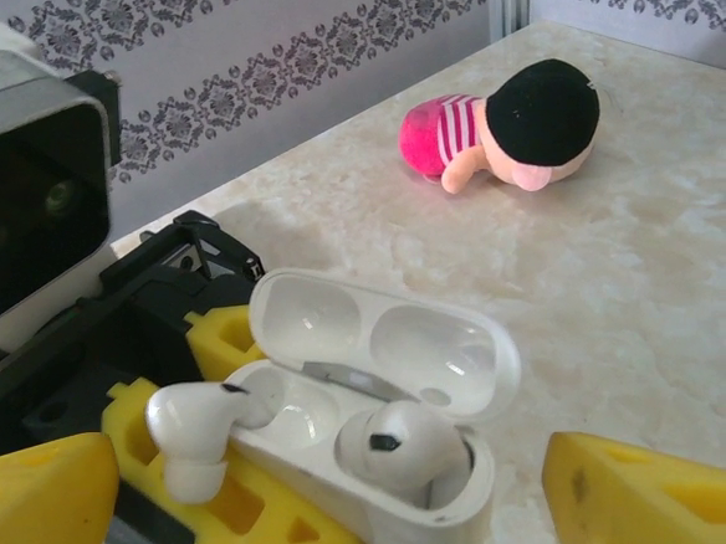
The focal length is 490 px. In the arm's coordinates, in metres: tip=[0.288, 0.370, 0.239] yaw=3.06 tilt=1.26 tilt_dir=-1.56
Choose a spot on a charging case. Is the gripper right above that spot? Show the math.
Charging case: pixel (429, 529)
Where the gripper would land: (331, 458)
Offset right in the picture ≈ 0.017 m
Offset up in the picture ≈ -0.015 m
Picture right, in the arm's axes = (cos(yaw), sin(yaw)) = (cos(3.06), sin(3.06)) = (-0.997, 0.082)
Picture up, in the arm's axes = (-sin(yaw), cos(yaw)) = (-0.082, -0.997)
Move = offset right · picture right + offset up · picture up = 0.017 · (-0.997, 0.082) + (-0.015) · (-0.082, -0.997) = (-0.016, 0.016) m
Target = tip + move = (0.288, 0.370) + (-0.016, 0.016) = (0.272, 0.386) m
Length of the move = √((-0.016)² + 0.016²) = 0.023 m
Lined up (within 0.02 m)? 0.023 ≥ 0.02, so no
